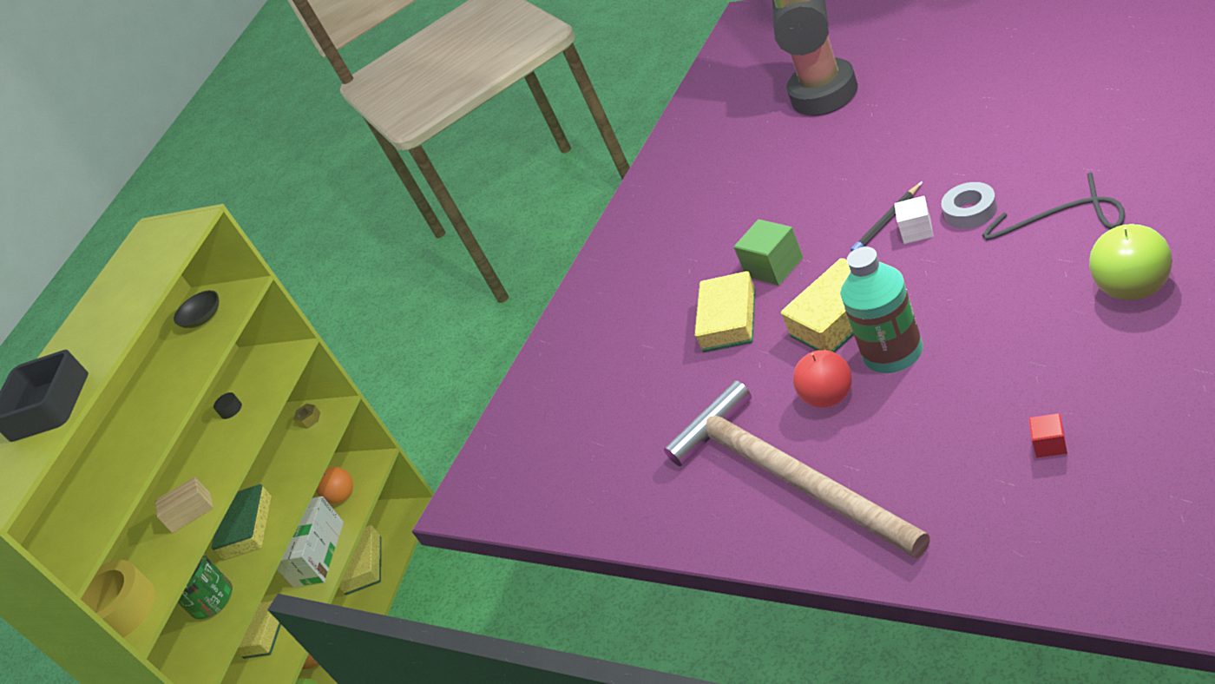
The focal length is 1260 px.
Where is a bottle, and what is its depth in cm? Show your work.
Pixel: (880, 313)
Edges: (849, 319), (909, 299)
Apparent size = √((909 - 849)² + (319 - 299)²) = 63 px
Real size ≈ 6.3 cm
Distance = focal length · real size / apparent size = 1260 · 6.3 / 63 = 126.0 cm
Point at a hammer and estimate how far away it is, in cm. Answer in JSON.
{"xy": [790, 470], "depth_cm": 125.5}
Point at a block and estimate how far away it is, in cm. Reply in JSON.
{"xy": [1047, 436], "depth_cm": 116.3}
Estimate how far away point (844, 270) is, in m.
1.411
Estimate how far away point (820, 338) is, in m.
1.366
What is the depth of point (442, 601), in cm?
222.7
